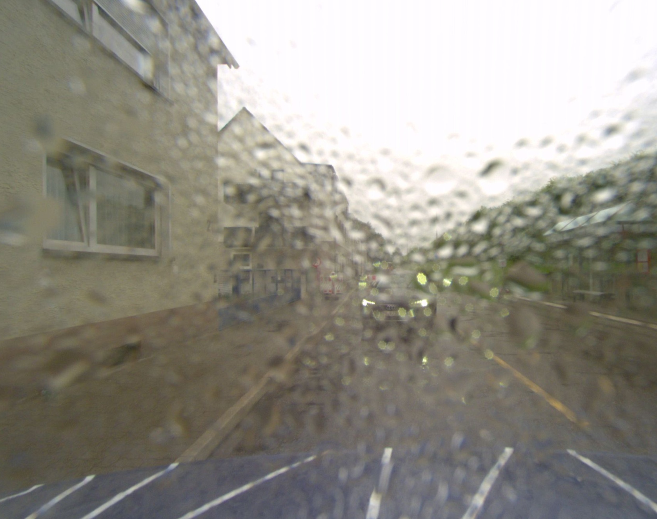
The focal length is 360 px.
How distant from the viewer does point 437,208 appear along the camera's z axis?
38.9 m

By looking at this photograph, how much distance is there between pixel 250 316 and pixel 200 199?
14.2 ft

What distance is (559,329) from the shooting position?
8.57 metres

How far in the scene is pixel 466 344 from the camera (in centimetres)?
715

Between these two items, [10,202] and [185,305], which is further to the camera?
[185,305]

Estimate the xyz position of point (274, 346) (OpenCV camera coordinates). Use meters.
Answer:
(-1.03, 1.82, 7.72)

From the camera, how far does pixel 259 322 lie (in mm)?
11741

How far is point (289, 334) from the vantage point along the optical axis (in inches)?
365

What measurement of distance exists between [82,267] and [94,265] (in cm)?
59

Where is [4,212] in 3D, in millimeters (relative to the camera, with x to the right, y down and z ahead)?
(-3195, -467, 4282)

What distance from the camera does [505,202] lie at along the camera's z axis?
22.7 m

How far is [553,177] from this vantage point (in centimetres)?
1730

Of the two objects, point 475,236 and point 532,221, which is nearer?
point 532,221

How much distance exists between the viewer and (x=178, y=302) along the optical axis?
734 cm

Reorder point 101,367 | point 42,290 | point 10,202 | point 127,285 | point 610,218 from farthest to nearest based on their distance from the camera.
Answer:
point 610,218 > point 127,285 > point 101,367 > point 42,290 > point 10,202

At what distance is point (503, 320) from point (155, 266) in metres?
9.16

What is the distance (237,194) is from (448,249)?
1168 inches

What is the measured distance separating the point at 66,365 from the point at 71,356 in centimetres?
11

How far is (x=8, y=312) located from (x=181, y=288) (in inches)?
127

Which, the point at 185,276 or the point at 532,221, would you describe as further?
the point at 532,221

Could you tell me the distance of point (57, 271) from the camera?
4.79m

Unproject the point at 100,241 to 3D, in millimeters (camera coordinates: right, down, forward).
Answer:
(-3425, -260, 6273)

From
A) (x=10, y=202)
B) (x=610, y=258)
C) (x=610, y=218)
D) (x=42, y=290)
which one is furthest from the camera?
(x=610, y=258)
